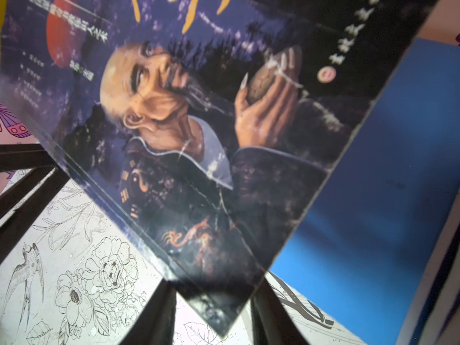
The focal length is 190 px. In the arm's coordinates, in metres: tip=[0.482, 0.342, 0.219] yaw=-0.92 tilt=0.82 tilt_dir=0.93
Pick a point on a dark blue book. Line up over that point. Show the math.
Dark blue book: at (179, 134)
Where the gripper would land: (209, 278)
Gap right in the picture ≈ -0.001 m
Gap up in the picture ≈ 0.053 m
Picture right, in the arm's axes = (cos(yaw), sin(yaw)) = (cos(-0.92), sin(-0.92)) = (0.606, -0.796)
Picture up, in the arm's axes = (-sin(yaw), cos(yaw)) = (0.796, 0.606)
Move = gap right × picture right + gap up × picture up = -0.001 × (0.606, -0.796) + 0.053 × (0.796, 0.606) = (0.042, 0.033) m
Goal = tip + move = (0.482, 0.342) + (0.042, 0.033) = (0.524, 0.375) m
Length of the move = √(0.042² + 0.033²) = 0.053 m
Lined up already (within 0.02 m)? 0.053 ≥ 0.02, so no
